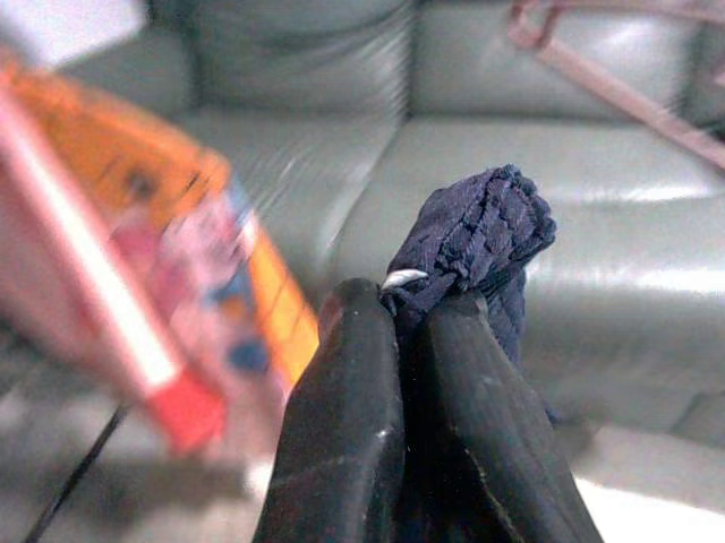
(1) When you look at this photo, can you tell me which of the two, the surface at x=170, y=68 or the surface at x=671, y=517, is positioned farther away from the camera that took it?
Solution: The surface at x=170, y=68 is further away.
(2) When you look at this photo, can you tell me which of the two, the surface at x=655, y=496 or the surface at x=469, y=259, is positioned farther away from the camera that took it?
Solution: The surface at x=655, y=496 is further away.
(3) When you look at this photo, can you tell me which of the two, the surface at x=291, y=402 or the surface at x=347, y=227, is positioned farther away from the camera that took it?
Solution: The surface at x=347, y=227 is further away.
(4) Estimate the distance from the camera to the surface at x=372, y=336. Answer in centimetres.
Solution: That's 7.0cm.
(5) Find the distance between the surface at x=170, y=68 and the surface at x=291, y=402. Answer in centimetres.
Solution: About 106.5cm.
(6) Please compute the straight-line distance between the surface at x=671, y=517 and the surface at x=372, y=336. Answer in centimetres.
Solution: Close to 86.6cm.
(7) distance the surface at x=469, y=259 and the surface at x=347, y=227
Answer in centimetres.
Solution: Close to 55.2cm.
